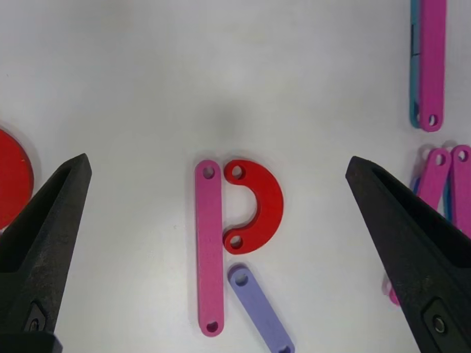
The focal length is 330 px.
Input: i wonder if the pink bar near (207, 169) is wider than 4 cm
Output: no
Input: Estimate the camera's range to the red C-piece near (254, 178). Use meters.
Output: 0.242
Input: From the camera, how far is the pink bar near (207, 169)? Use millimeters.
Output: 237
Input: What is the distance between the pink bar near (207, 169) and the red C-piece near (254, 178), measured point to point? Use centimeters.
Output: 3.6
